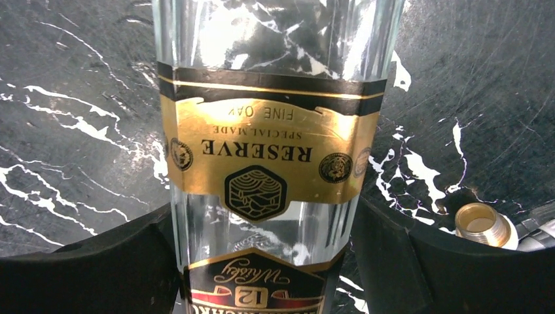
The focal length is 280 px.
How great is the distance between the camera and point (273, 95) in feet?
0.233

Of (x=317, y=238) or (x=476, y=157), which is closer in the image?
(x=317, y=238)

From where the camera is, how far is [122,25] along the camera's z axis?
122 mm

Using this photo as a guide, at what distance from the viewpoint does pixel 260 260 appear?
96 mm

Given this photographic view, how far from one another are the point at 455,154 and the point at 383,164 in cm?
3.7

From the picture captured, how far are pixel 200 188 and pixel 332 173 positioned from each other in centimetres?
3.9

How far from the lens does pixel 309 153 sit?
0.255ft

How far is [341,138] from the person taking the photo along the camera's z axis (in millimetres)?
77

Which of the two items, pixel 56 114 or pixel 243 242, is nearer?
pixel 243 242

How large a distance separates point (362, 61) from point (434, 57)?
3.02 inches

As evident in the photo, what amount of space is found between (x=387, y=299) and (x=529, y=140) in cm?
11.8

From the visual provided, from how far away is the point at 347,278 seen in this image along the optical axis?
0.642 feet

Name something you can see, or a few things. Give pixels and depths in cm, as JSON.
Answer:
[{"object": "wine bottle", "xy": [268, 151], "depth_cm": 7.7}]

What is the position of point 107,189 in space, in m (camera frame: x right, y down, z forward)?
(-0.099, 0.017, 0.164)

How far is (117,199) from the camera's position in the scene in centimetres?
16.7

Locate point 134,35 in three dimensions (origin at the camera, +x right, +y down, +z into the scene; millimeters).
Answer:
(-63, -55, 123)

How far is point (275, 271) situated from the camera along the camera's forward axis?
0.098 meters
